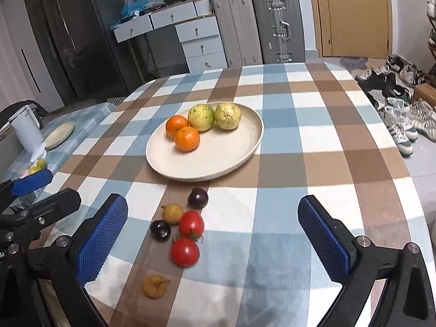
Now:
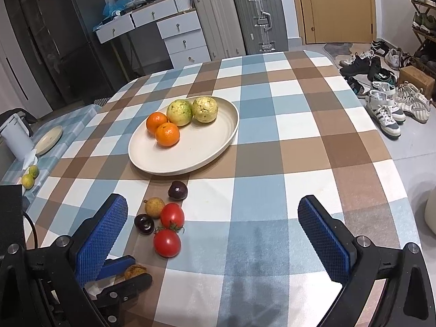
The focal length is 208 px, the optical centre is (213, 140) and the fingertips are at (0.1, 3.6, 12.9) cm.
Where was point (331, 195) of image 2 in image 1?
[352, 210]
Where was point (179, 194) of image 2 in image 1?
[199, 201]
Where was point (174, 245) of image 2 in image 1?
[192, 255]
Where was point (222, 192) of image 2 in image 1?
[245, 202]
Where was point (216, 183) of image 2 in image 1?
[238, 192]
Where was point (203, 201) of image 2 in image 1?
[224, 211]
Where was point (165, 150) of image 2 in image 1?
[184, 154]
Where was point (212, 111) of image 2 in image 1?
[235, 118]
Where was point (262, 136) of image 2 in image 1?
[284, 147]
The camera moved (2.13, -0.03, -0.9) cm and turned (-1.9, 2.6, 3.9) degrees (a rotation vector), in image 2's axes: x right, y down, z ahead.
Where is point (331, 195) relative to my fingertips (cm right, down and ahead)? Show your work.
Match in image 1: (352, 210)
Lens distortion: too large to triangulate
Depth by eye ≈ 21.9 cm
Right of the camera ≈ 14.5 cm
Down from the camera ≈ 6.8 cm
From the fingertips = (right, down, depth) − fingertips = (14.5, 6.8, 21.9) − (0.1, 3.6, 12.9) = (14.4, 3.2, 9.0) cm
Between the fingers? no
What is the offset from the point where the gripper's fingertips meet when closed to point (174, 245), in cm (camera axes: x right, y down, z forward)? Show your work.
Match in image 1: (192, 255)
Lens distortion: too large to triangulate
Depth by eye ≈ 20.5 cm
Right of the camera ≈ -4.3 cm
Down from the camera ≈ 11.7 cm
From the fingertips = (right, down, depth) − fingertips = (-4.3, 11.7, 20.5) − (0.1, 3.6, 12.9) = (-4.4, 8.1, 7.6) cm
Between the fingers? no
